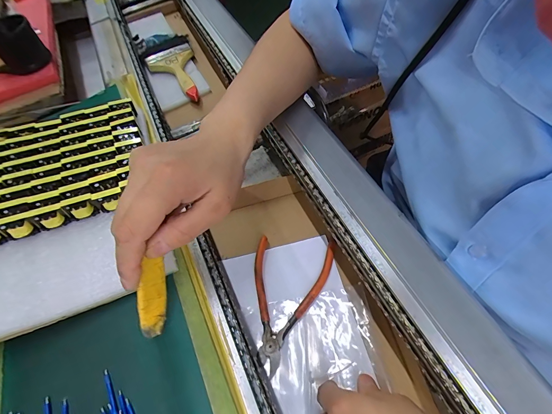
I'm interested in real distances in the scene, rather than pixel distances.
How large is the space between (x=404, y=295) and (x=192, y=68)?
57.4 centimetres

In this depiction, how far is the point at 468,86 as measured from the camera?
20.8 cm

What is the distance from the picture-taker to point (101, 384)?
0.227 metres

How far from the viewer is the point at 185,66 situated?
0.613 meters

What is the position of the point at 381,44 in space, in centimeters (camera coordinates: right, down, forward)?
(8.8, -13.6, 25.5)

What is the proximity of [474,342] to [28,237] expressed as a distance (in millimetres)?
363

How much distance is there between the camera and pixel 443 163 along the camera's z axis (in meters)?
0.229

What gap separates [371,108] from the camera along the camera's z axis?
61.3 cm

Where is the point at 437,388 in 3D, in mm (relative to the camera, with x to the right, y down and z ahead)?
(122, 136, 230)

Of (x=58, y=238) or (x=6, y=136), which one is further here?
(x=6, y=136)

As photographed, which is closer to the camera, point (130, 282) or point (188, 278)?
point (130, 282)

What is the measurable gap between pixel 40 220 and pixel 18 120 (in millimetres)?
221

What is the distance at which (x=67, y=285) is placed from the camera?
0.810 feet

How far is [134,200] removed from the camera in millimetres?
189

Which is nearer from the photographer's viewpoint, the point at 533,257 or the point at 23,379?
the point at 533,257

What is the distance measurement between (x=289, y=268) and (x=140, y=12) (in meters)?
0.768

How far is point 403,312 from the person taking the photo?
0.769 ft

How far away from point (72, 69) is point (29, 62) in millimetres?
205

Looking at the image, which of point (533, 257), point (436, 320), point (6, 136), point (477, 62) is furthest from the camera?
point (6, 136)

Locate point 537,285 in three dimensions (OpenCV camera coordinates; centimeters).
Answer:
(16.9, 5.0, 19.7)

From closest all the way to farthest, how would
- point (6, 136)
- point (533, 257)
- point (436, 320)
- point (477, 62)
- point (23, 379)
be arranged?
1. point (477, 62)
2. point (533, 257)
3. point (436, 320)
4. point (23, 379)
5. point (6, 136)

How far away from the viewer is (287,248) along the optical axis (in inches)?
15.02

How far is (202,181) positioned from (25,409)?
0.215 metres
